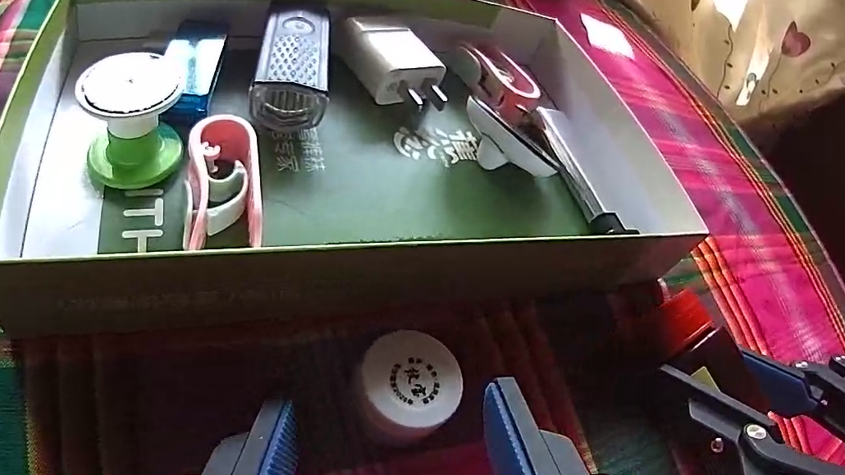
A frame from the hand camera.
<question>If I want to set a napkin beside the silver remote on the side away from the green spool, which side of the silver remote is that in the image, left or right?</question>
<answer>Right</answer>
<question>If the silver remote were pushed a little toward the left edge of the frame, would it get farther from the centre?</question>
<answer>Yes</answer>
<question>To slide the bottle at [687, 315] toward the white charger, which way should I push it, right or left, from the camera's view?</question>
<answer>Left</answer>
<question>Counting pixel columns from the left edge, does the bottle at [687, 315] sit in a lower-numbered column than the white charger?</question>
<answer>No</answer>
